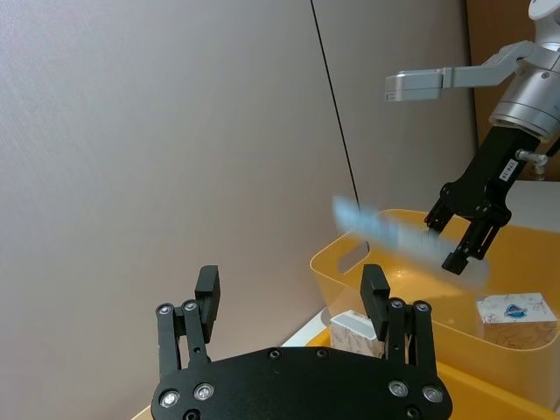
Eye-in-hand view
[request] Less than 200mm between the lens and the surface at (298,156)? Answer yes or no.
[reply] No.
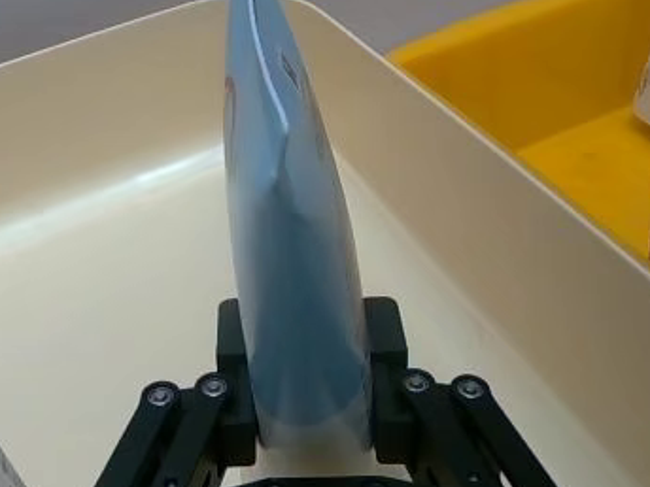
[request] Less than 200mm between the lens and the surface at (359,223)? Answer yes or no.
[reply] No.
